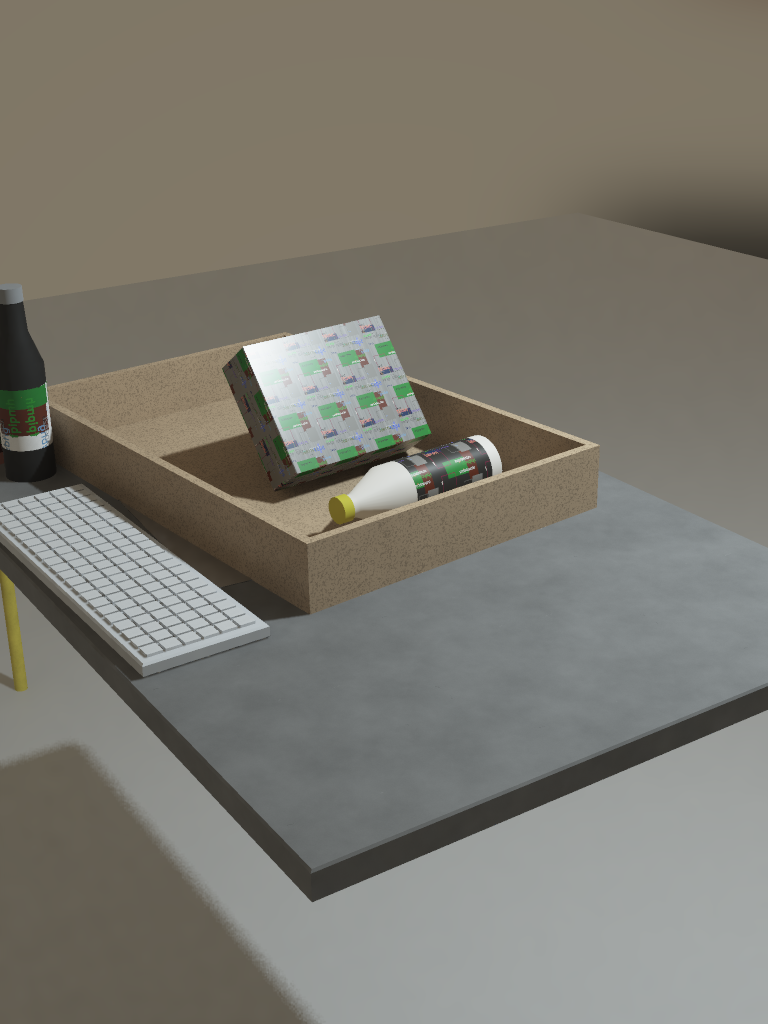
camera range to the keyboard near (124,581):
1.39 metres
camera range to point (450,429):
1.74 metres
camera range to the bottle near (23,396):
1.64 metres
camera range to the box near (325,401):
1.64 metres
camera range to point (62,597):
1.39 metres
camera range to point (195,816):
2.66 metres
